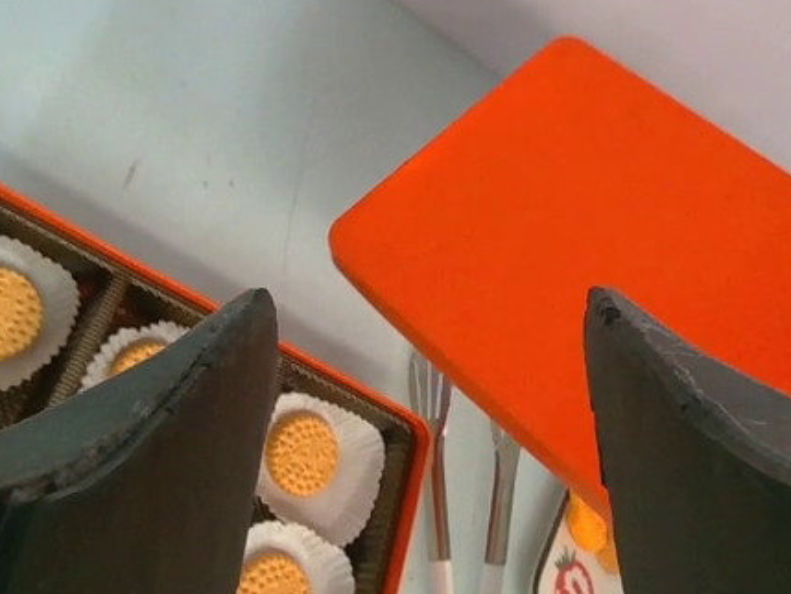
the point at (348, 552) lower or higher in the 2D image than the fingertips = lower
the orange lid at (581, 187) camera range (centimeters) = 41.0
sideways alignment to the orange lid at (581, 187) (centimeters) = right 7.7
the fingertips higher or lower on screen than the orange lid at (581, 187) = lower
